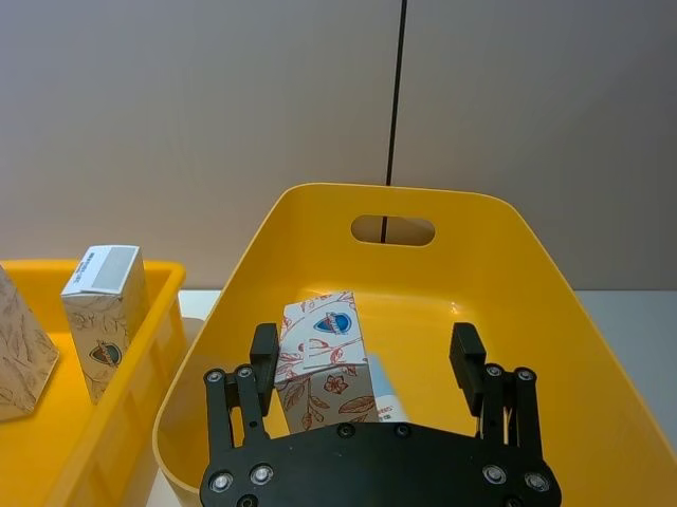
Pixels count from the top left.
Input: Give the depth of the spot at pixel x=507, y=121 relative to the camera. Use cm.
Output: Roughly 36.0 centimeters
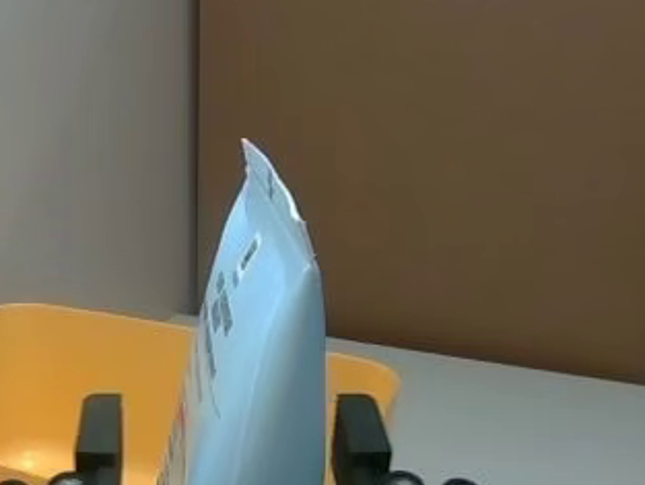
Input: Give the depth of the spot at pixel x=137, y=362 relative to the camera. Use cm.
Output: Roughly 56.2 centimeters
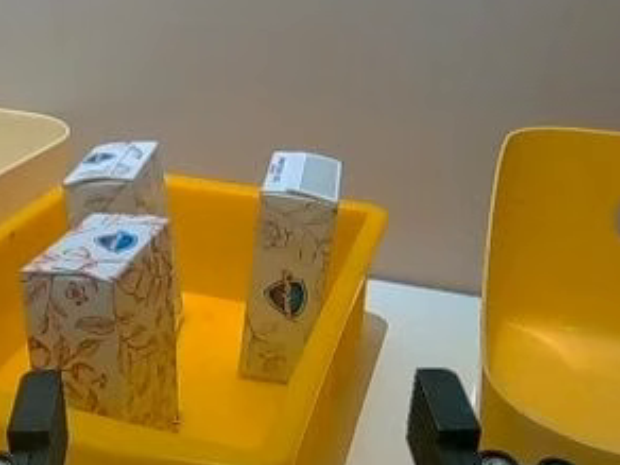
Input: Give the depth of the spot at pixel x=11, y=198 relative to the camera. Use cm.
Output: Roughly 45.6 centimeters
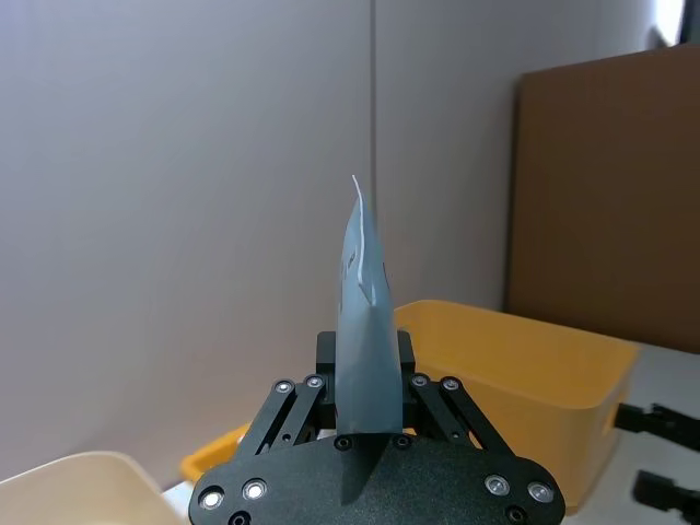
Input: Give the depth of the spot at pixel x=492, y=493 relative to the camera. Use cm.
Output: Roughly 11.5 centimeters
